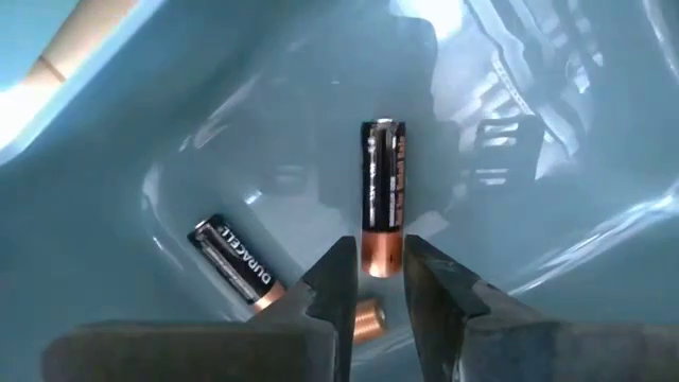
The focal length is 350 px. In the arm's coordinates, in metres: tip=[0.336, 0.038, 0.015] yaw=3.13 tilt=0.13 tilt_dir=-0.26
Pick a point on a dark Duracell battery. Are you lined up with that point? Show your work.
Dark Duracell battery: pixel (383, 191)
Spot straight below the gripper: (375, 249)
Error right in the picture ≈ 0.002 m
Error up in the picture ≈ 0.020 m
Picture right, in the arm's axes = (cos(yaw), sin(yaw)) = (cos(3.13), sin(3.13)) = (-1.000, 0.012)
Picture up, in the arm's axes = (-sin(yaw), cos(yaw)) = (-0.012, -1.000)
Move = error right × picture right + error up × picture up = 0.002 × (-1.000, 0.012) + 0.020 × (-0.012, -1.000) = (-0.002, -0.020) m
Goal = tip + move = (0.336, 0.038) + (-0.002, -0.020) = (0.334, 0.018) m
Length of the move = √((-0.002)² + (-0.020)²) = 0.02010 m
Lined up (within 0.02 m)? 0.02010 ≥ 0.02, so no
